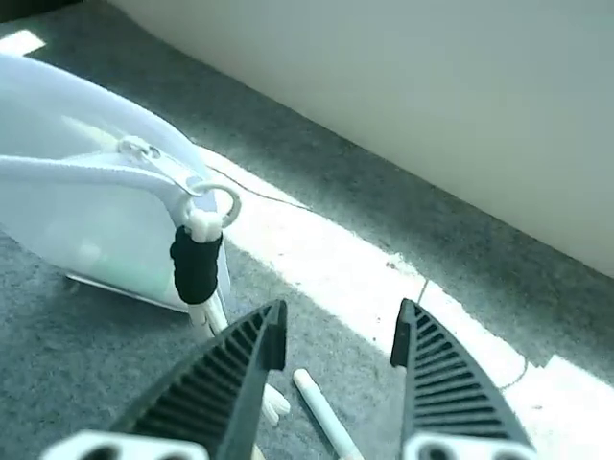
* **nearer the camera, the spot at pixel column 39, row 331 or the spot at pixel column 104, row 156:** the spot at pixel column 104, row 156
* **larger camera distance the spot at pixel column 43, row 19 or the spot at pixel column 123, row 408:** the spot at pixel column 43, row 19
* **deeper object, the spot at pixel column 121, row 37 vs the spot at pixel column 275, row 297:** the spot at pixel column 121, row 37
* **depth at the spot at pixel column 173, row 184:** 6.0 inches
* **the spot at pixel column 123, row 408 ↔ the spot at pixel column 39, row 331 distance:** 3.3 inches
